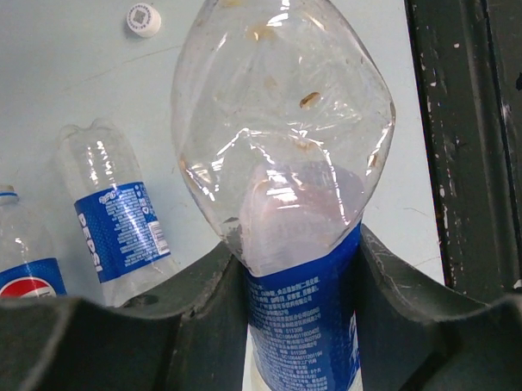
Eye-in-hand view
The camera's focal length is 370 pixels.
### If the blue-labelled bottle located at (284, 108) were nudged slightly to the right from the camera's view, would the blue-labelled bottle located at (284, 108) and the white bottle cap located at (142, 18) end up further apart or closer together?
further apart

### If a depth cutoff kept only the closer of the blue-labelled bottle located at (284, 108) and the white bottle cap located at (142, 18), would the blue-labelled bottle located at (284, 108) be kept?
yes

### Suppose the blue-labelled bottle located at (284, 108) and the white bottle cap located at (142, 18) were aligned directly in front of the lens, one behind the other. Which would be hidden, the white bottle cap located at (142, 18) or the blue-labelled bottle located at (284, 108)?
the white bottle cap

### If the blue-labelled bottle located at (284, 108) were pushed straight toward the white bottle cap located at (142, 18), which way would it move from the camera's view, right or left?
left

